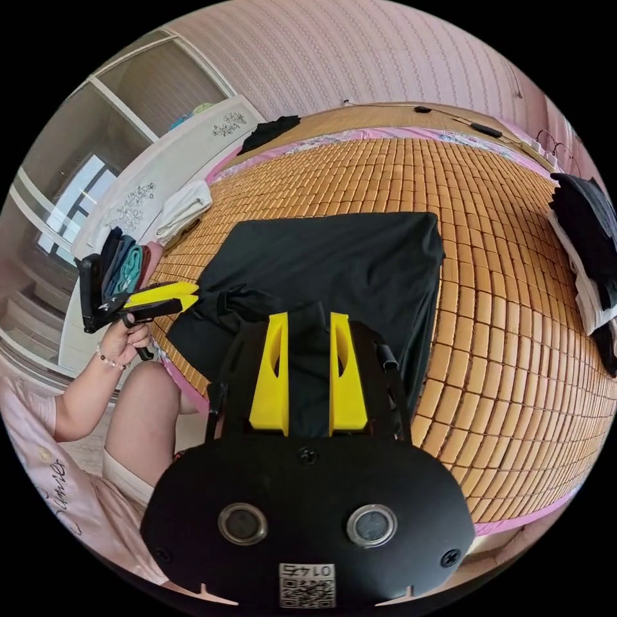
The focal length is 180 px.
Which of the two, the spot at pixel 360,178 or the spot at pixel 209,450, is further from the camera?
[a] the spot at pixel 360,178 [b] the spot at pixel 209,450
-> [a]
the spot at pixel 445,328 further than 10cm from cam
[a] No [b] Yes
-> [b]
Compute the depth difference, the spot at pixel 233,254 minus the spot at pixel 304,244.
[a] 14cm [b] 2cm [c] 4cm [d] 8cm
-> [d]
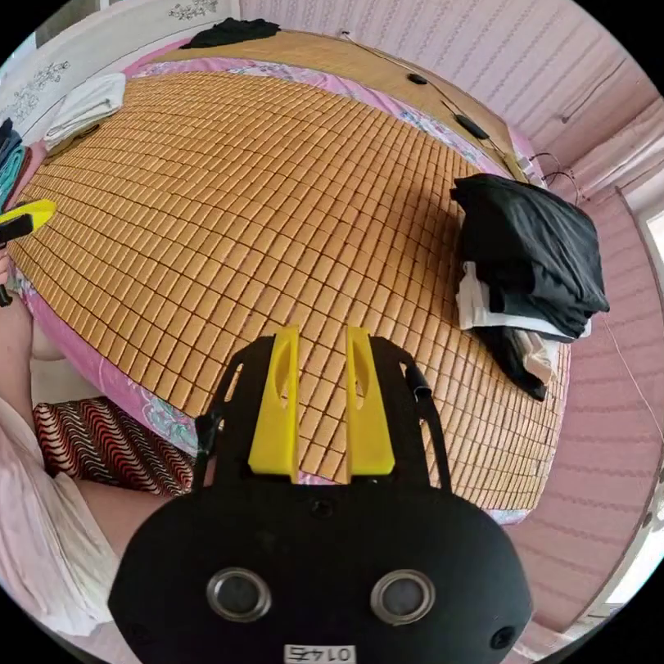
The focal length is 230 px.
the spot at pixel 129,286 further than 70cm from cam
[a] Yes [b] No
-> [b]
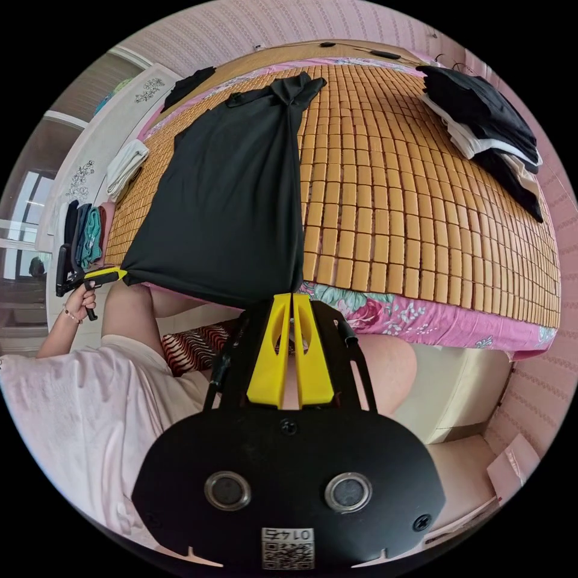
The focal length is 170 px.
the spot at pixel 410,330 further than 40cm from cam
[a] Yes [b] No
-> [b]
